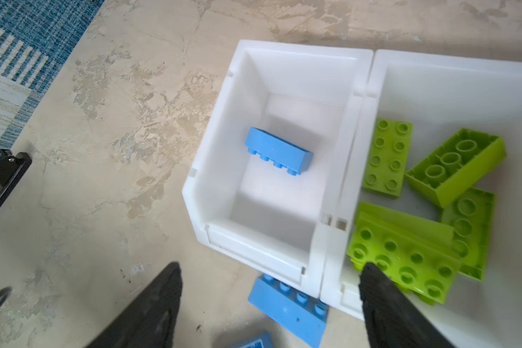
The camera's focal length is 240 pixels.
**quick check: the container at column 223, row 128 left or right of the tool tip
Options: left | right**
left

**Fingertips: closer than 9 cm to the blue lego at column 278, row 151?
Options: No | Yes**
No

